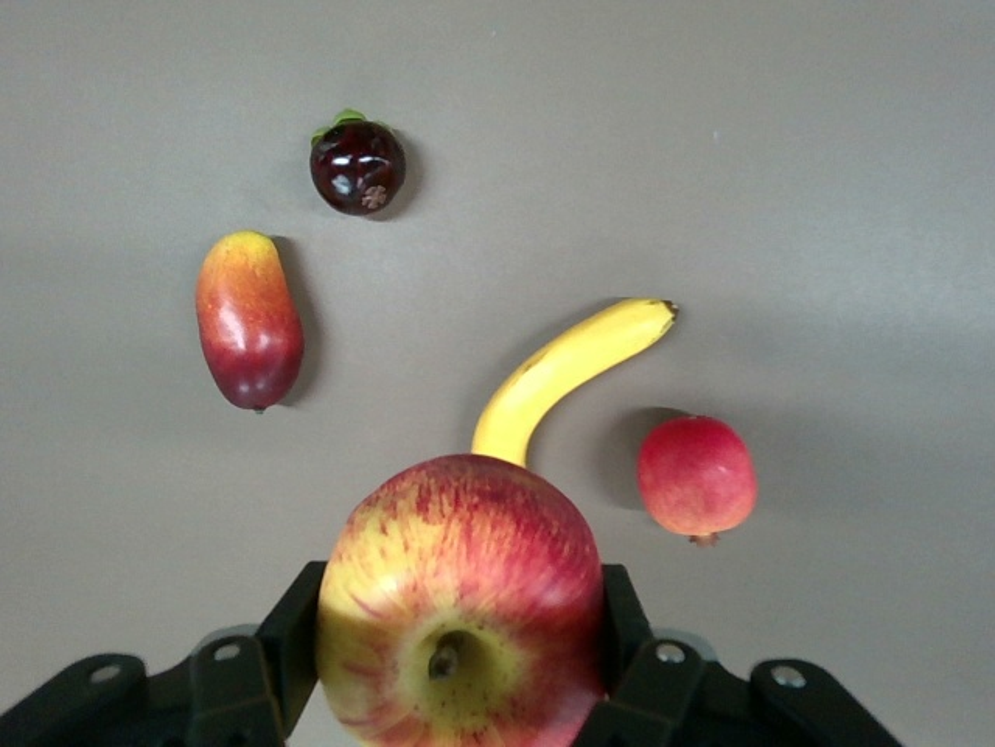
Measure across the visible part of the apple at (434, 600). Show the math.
Physical span ≈ 6.5 cm
Edge pixels: (319, 600), (602, 600)
Span in the image = 602 − 319 = 283 px
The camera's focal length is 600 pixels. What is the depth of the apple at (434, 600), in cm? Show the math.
Distance from the camera = focal length × physical span / span in the image = 600 × 6.5 / 283 = 13.8 cm
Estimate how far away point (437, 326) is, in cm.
43.9
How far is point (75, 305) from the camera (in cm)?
45.8
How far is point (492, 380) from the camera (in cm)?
44.2
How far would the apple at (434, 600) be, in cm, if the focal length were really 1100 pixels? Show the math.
Distance from the camera = focal length × physical span / span in the image = 1100 × 6.5 / 283 = 25.3 cm
